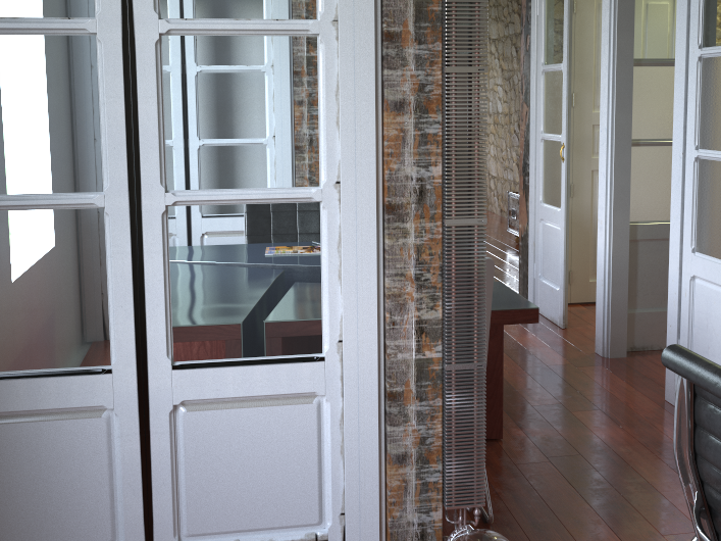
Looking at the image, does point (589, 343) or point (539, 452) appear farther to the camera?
point (589, 343)

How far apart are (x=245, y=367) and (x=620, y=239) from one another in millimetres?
2971

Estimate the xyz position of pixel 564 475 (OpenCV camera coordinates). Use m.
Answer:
(0.77, 0.77, 3.45)

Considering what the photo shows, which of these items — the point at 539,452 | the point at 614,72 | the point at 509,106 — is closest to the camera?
the point at 539,452

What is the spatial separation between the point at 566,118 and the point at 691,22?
1.52 meters

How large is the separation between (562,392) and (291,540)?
2.20 meters

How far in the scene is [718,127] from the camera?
3.69 meters

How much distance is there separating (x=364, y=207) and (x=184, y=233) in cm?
47

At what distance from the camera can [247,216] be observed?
92.9 inches

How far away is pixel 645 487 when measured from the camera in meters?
3.33

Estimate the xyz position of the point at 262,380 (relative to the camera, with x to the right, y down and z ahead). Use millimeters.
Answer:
(-259, 289, 2428)

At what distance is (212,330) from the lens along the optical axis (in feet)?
7.87

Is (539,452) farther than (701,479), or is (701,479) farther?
(539,452)

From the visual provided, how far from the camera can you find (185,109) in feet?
7.49

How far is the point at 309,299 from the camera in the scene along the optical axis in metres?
2.42

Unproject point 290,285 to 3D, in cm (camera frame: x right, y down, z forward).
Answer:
(-19, 4, 241)

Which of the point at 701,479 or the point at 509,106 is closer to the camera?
the point at 701,479

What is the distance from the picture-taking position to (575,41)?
585 centimetres

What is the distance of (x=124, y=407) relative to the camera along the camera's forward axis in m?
2.39

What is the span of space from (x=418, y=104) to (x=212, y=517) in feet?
4.04

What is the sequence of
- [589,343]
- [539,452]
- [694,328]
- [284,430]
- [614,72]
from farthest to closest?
[589,343] > [614,72] > [694,328] > [539,452] > [284,430]

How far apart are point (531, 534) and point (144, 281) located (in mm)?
1538

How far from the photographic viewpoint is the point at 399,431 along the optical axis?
2487 mm
